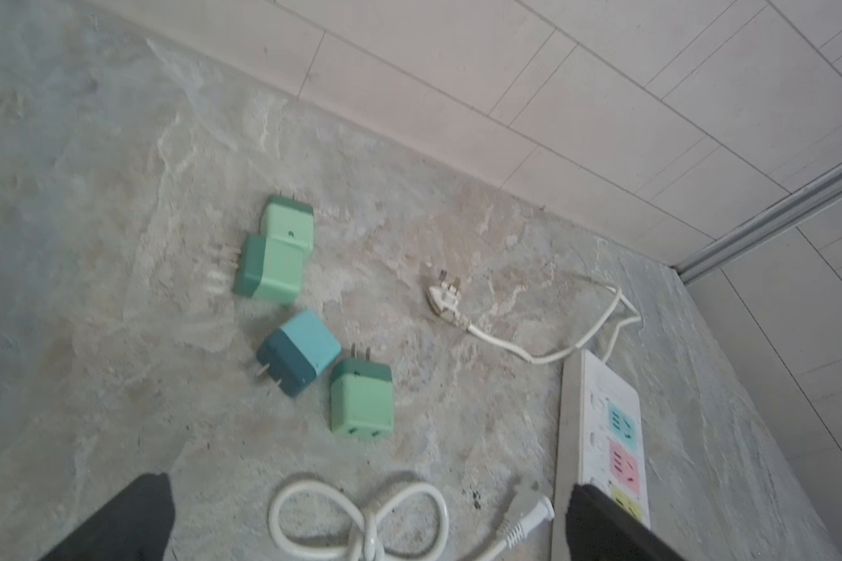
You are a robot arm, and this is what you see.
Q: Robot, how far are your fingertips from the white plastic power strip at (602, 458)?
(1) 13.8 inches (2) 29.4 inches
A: 1
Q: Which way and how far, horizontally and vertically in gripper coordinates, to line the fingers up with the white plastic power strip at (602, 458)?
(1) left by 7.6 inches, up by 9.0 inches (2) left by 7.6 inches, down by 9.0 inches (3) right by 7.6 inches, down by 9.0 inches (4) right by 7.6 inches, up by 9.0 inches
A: 3
